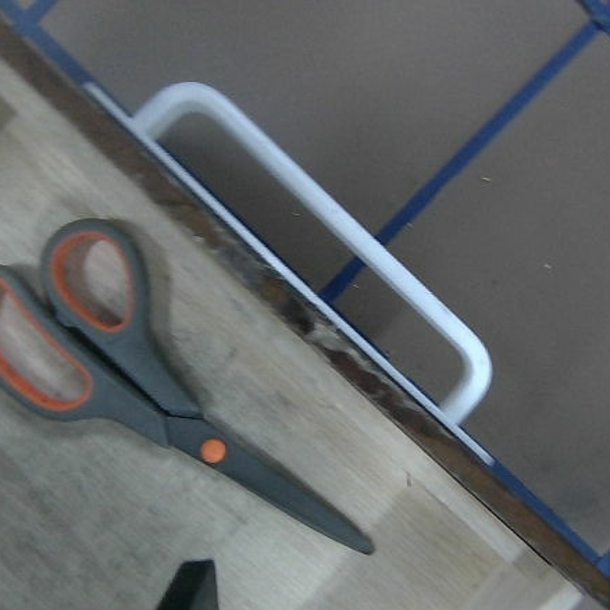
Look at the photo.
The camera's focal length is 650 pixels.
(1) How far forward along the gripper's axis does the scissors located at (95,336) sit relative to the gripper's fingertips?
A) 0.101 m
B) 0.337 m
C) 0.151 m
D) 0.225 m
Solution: A)
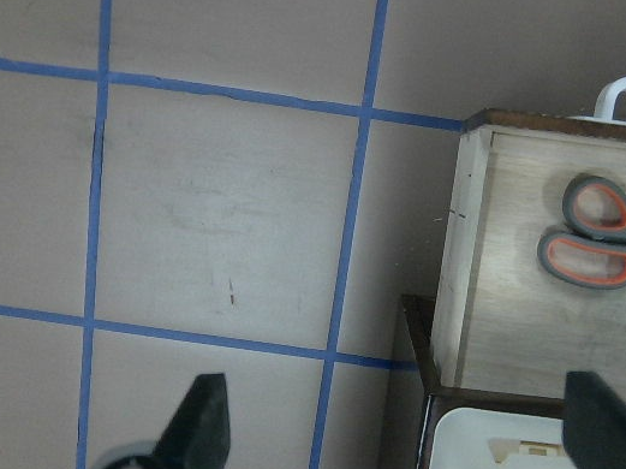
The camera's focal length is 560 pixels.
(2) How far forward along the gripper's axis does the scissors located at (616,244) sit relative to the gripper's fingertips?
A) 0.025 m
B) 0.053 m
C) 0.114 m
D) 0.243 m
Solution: D)
